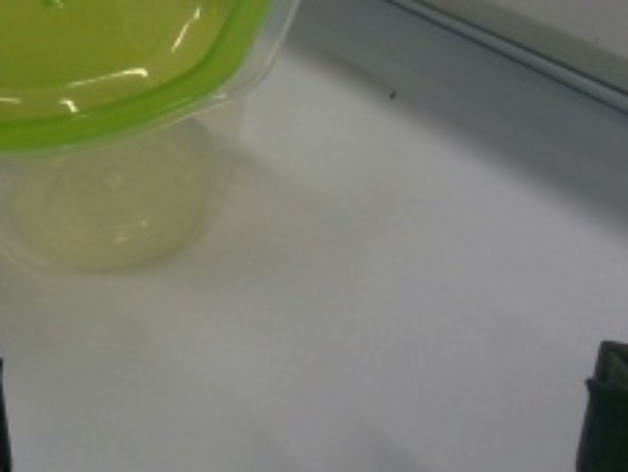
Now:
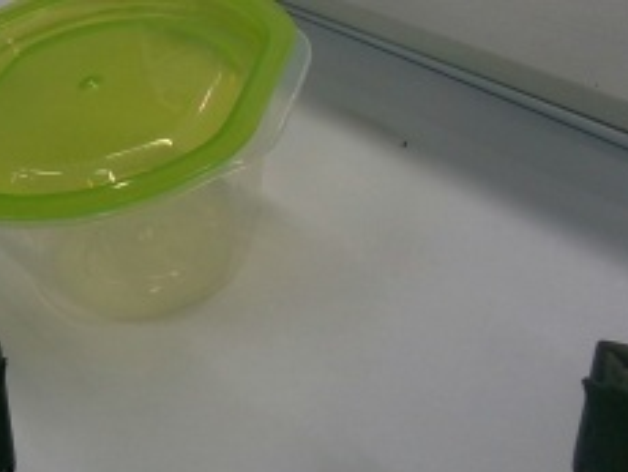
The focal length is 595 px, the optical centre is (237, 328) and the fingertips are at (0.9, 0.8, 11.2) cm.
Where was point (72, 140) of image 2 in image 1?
[32, 64]
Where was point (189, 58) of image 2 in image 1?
out of view
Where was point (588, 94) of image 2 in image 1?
[589, 49]
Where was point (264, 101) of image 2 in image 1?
[251, 32]
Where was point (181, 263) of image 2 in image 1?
[151, 212]
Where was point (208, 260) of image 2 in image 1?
[181, 210]
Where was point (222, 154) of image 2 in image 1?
[203, 86]
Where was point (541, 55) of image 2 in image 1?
[539, 6]
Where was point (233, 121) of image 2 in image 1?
[216, 52]
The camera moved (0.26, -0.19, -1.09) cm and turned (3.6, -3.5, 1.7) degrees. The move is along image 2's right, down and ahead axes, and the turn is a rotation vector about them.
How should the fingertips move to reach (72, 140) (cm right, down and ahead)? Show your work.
In image 1: (32, 64)
Lens distortion: small
With the camera's turn undone = (32, 64) rotated by (-3.6, 3.5, -1.7) degrees = (70, 117)
Parallax in y = 117 - 140 = -23 px
Pixels from centre = 117 - 328 = -211 px
Depth = (focal length * move down - pixels from centre * move ahead) / parallax = (595 * (-0.19) - (-211) * (-1.09)) / (-23) = (-113.05 - 229.99) / (-23) = -343.04 / (-23) = 14.9 cm
Right of the camera = (x - centre x) * depth / focal length = (72 - 237) * 14.9 / 595 = -4.1 cm
Down from the camera = (y - centre y) * depth / focal length = (140 - 328) * 14.9 / 595 = -4.7 cm
From the fingertips = (right, down, depth) - fingertips = (-4.1, -4.7, 14.9) - (0.9, 0.8, 11.2) = (-5.0, -5.5, 3.7) cm
Between the fingers? no
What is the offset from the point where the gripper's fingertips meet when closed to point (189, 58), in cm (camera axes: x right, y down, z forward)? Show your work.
In image 1: out of view, so can't triangulate
Depth by eye: about 16.8 cm
Right of the camera = (x - centre x) * depth / focal length = (189 - 237) * 16.8 / 595 = -1.4 cm
Down from the camera = (y - centre y) * depth / focal length = (58 - 328) * 16.8 / 595 = -7.6 cm
From the fingertips = (right, down, depth) - fingertips = (-1.4, -7.6, 16.8) - (0.9, 0.8, 11.2) = (-2.3, -8.4, 5.6) cm
Between the fingers? no
